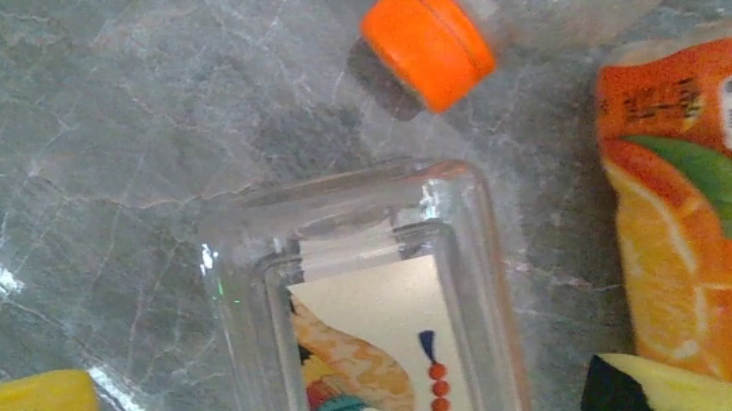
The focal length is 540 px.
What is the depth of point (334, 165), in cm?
14.8
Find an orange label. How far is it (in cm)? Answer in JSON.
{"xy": [683, 116], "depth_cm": 10.5}
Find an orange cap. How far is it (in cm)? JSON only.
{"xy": [417, 29], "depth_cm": 11.7}
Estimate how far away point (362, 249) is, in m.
0.090
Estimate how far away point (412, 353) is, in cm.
9.0
